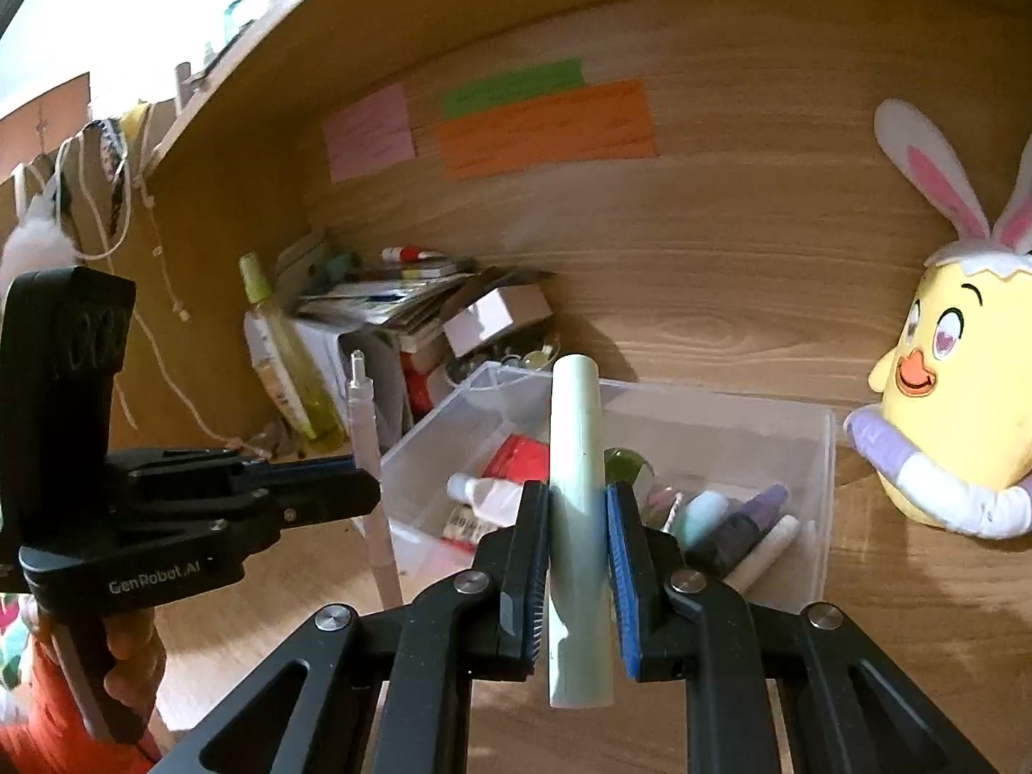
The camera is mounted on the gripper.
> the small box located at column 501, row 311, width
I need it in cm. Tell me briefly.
Roughly 3.8 centimetres.
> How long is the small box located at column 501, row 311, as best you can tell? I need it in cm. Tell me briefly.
My estimate is 9.7 centimetres.
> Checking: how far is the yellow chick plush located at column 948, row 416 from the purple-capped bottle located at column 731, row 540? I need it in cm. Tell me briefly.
Approximately 14.4 centimetres.
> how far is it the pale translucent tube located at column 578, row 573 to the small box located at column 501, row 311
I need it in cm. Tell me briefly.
Just about 29.1 centimetres.
